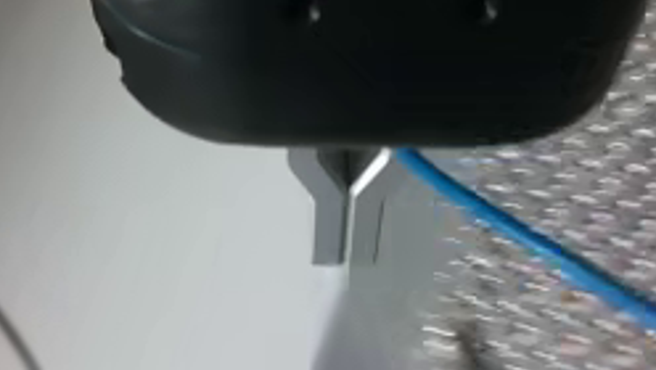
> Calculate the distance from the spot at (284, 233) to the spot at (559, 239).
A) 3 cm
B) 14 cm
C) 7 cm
B) 14 cm
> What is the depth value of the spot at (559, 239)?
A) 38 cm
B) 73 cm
A) 38 cm
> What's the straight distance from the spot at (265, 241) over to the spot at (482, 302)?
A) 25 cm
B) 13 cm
B) 13 cm
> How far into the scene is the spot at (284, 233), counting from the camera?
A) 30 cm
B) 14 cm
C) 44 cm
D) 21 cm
C) 44 cm
